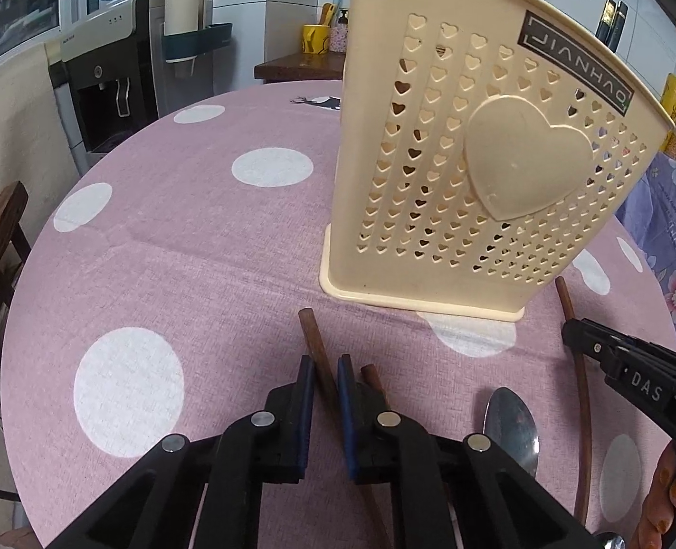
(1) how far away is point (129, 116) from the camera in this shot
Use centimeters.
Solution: 49.7
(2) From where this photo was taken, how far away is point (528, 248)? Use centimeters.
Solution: 11.6
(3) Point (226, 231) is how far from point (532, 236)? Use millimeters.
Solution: 174
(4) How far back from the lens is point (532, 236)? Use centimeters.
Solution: 11.1
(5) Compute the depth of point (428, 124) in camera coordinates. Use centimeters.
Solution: 7.9
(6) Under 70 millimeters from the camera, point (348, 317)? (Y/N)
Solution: N
